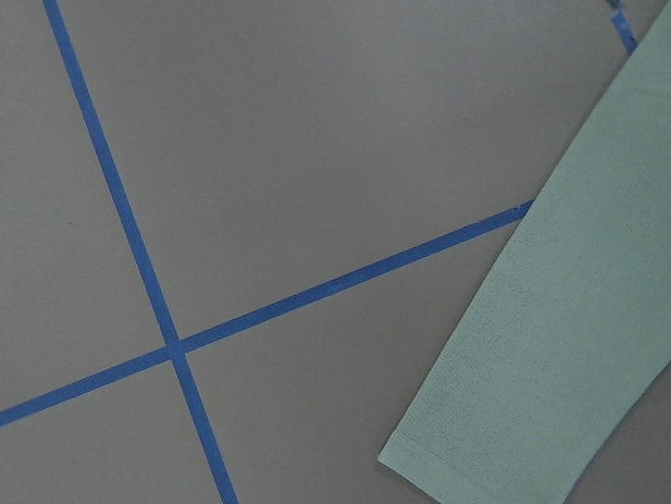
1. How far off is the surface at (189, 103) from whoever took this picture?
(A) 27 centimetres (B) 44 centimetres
(B) 44 centimetres
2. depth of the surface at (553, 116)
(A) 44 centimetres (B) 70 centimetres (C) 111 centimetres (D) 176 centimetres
(A) 44 centimetres
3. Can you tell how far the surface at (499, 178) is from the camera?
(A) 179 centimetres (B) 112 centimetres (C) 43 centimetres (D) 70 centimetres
(C) 43 centimetres
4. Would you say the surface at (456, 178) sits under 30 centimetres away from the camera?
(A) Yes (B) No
(B) No
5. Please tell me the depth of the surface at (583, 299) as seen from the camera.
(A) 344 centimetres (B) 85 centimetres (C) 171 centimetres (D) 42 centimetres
(D) 42 centimetres
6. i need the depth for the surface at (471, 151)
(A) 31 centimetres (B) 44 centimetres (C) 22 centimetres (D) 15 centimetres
(B) 44 centimetres
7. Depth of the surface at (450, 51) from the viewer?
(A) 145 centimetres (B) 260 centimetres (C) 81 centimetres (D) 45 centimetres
(D) 45 centimetres
